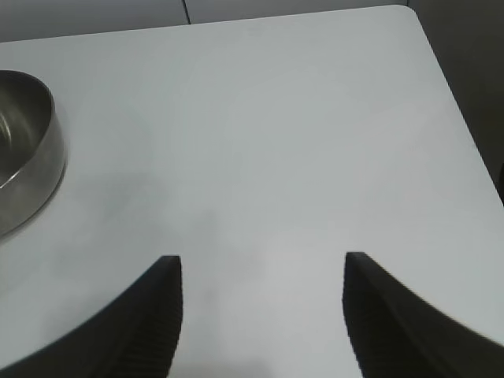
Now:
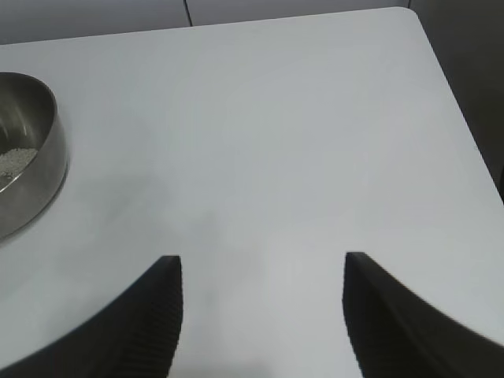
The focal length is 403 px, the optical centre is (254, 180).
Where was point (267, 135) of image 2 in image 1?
[266, 134]
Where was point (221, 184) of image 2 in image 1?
[220, 183]
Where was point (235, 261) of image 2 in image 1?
[234, 260]
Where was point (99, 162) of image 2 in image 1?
[97, 161]
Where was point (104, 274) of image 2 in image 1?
[102, 273]
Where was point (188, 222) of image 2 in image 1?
[187, 221]
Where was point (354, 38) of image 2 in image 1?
[354, 37]
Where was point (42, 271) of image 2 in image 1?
[39, 270]
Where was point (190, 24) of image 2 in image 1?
[189, 21]
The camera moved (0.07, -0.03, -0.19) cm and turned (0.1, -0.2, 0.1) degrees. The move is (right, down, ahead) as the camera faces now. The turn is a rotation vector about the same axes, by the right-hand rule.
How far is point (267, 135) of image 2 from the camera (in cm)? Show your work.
Match in image 1: (266, 134)
Lens distortion: small
Corrected for the turn = (266, 134) rotated by (-0.1, 0.2, -0.1) degrees = (267, 135)
Parallax in x = 267 − 267 = 0 px, too small to triangulate
Estimated depth ≈ 46.1 cm
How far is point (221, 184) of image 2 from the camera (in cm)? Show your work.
Match in image 1: (220, 183)
Lens distortion: small
Corrected for the turn = (220, 183) rotated by (-0.1, 0.2, -0.1) degrees = (221, 184)
Parallax in x = 221 − 221 = 0 px, too small to triangulate
Estimated depth ≈ 41.7 cm
